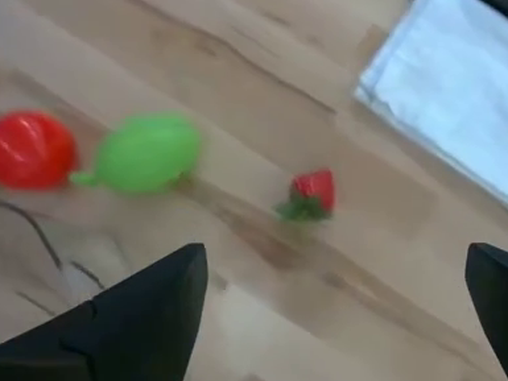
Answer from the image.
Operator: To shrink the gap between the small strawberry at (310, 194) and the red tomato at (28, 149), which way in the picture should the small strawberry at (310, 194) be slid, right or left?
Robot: left
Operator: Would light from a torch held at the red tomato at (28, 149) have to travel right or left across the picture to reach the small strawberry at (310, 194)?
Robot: right
